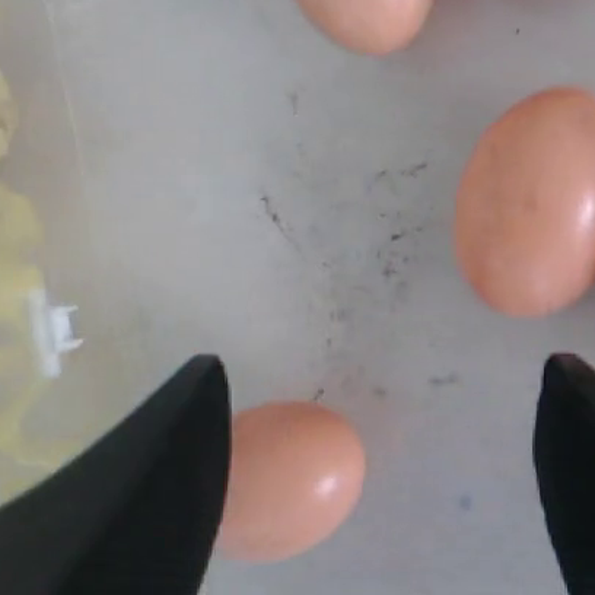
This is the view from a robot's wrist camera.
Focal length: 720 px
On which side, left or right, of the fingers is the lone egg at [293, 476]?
Going by the photo, left.
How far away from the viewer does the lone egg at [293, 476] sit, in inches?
It's roughly 7.5 inches from the lens.
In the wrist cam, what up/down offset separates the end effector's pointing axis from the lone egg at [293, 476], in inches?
It's 2.3 inches down.
